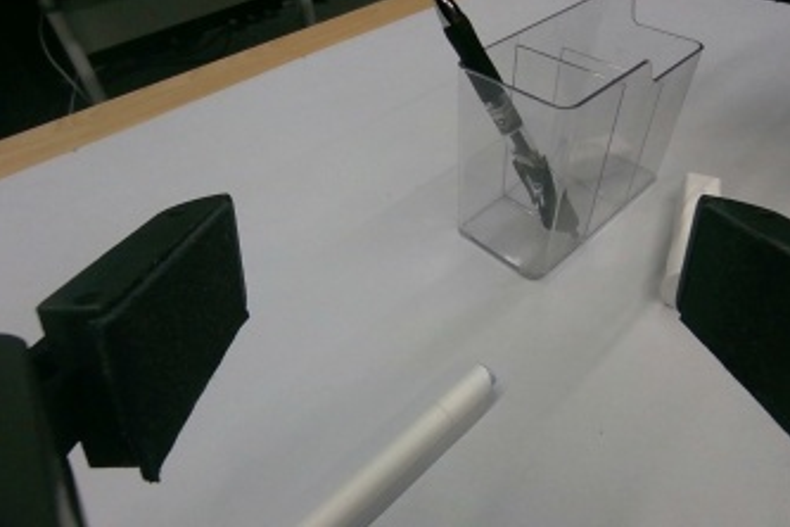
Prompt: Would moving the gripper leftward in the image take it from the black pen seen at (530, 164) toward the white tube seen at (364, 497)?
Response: yes

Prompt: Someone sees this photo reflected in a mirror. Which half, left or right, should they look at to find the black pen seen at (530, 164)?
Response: left

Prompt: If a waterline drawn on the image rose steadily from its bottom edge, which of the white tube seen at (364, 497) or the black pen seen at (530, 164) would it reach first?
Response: the white tube

